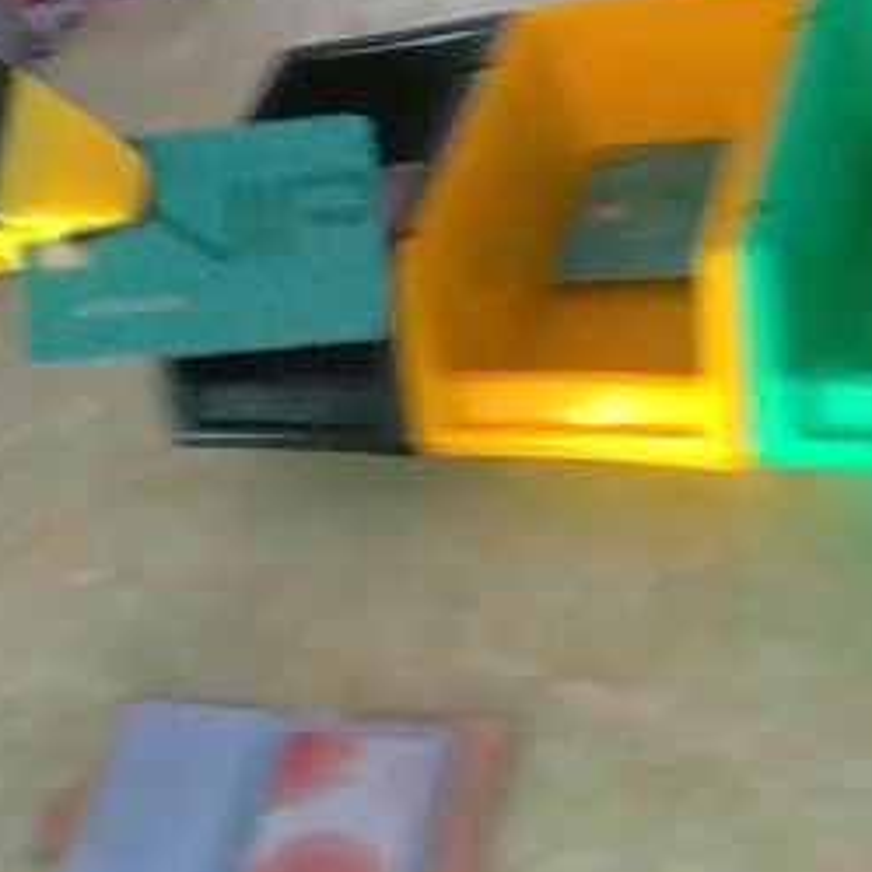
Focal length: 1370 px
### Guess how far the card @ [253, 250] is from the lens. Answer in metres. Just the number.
0.325

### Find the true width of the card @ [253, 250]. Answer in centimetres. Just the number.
5.2

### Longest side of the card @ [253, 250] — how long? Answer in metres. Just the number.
0.083

